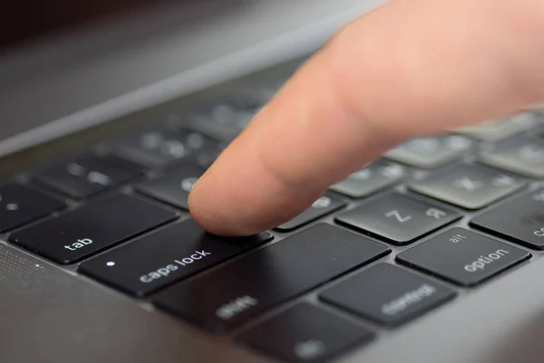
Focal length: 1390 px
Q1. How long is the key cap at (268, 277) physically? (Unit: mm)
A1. Around 38 mm, longest side.

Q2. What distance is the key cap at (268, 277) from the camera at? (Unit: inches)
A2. About 9.3 in from the camera.

